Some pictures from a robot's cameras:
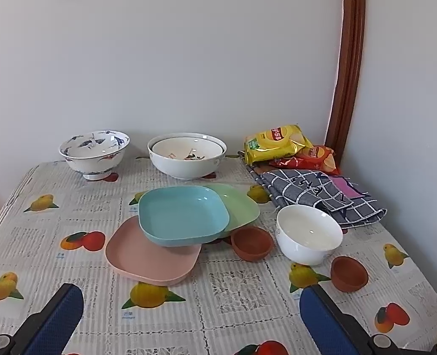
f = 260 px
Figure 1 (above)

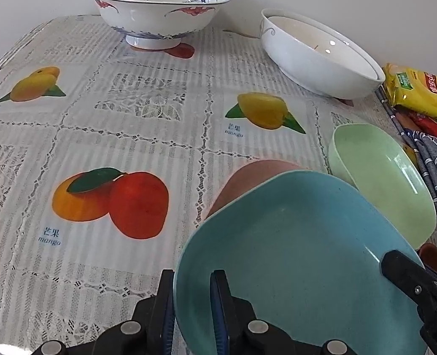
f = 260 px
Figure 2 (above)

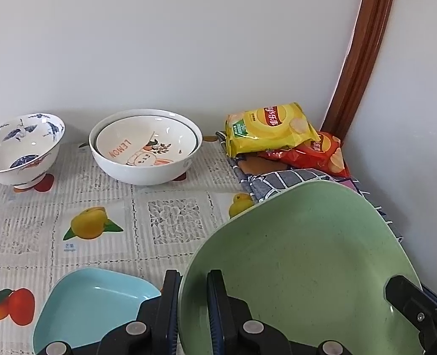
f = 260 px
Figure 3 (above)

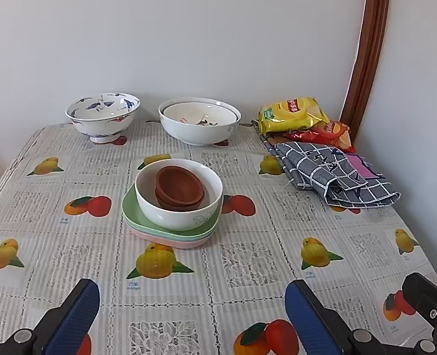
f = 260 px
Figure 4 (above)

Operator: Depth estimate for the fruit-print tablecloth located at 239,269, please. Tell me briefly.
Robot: Somewhere near 339 mm.
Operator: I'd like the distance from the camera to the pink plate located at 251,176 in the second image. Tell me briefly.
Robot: 167 mm.
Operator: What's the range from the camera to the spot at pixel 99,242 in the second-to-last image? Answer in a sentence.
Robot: The camera is 324 mm from the spot at pixel 99,242 in the second-to-last image.
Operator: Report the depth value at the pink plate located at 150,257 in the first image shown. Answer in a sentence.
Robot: It's about 386 mm away.
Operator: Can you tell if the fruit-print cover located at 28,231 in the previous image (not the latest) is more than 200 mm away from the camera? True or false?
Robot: True.
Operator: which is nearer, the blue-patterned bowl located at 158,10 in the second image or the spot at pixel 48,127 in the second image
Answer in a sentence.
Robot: It's the spot at pixel 48,127 in the second image.
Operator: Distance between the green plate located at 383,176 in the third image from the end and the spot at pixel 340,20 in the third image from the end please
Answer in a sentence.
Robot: My estimate is 317 mm.
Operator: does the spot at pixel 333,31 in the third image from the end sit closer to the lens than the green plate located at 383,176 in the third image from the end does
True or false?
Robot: False.
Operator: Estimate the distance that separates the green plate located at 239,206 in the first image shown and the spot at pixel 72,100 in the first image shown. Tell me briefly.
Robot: Best guess: 531 mm.
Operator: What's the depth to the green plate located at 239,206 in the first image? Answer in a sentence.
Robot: It's 529 mm away.
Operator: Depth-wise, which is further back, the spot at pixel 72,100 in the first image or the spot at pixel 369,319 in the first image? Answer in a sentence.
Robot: The spot at pixel 72,100 in the first image is further away.
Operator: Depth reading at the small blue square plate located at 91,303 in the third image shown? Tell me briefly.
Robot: Roughly 249 mm.
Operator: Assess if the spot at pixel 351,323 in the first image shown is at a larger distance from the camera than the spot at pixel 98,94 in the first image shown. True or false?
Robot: False.
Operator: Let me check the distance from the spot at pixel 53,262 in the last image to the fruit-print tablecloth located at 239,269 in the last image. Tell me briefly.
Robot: About 262 mm.
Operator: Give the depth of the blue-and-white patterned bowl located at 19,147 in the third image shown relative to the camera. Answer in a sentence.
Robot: That's 403 mm.
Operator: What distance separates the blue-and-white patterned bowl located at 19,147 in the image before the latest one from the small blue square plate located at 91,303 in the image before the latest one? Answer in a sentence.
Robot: It comes to 360 mm.
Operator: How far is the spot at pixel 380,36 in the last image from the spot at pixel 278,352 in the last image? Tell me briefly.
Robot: 880 mm
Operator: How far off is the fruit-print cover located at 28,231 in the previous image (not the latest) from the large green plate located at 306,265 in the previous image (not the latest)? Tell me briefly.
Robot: 375 mm or so.
